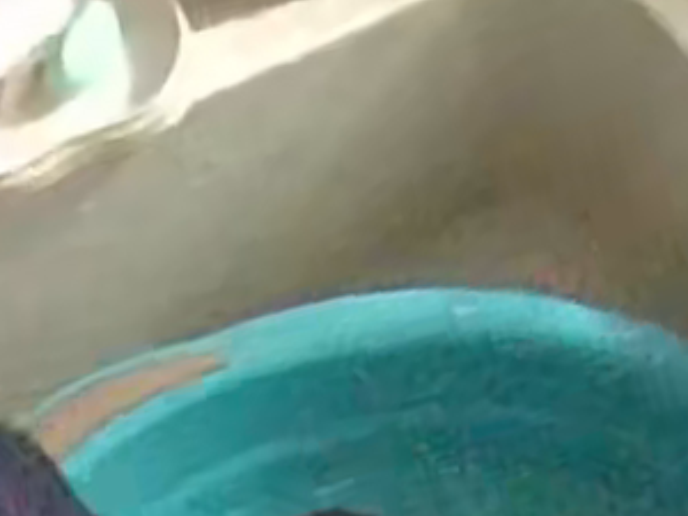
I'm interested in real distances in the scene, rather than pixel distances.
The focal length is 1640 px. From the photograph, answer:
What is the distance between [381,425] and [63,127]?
6.46 inches

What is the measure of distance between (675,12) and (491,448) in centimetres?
17.9

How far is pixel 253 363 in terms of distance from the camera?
0.627 meters

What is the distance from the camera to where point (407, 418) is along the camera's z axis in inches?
24.75

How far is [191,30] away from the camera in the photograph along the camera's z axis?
0.616 meters

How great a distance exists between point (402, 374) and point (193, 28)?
154mm

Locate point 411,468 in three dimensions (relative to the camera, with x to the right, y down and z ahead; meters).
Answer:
(0.026, 0.081, 0.629)

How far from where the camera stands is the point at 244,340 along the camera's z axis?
2.069ft

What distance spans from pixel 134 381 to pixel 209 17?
14.2cm

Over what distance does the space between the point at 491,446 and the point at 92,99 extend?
19.7 cm

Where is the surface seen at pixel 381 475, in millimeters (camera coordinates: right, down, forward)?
(15, 83, 630)

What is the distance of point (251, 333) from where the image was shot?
0.632 meters

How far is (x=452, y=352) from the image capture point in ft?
2.050

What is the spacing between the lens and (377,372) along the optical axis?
62.8 centimetres

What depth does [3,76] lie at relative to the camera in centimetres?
61.5

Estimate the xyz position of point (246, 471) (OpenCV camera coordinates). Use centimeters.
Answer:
(-3.7, 8.1, 63.0)

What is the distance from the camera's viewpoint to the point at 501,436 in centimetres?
62.2

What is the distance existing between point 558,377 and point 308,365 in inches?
3.73
